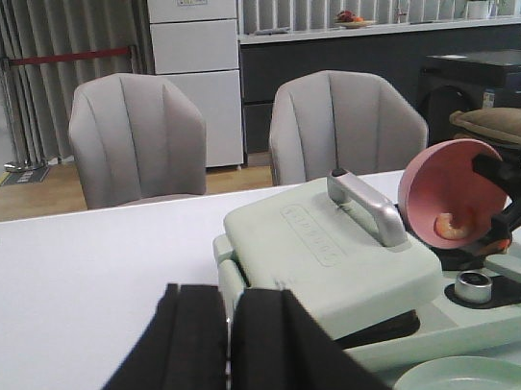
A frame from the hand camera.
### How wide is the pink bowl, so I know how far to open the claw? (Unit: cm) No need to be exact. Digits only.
12

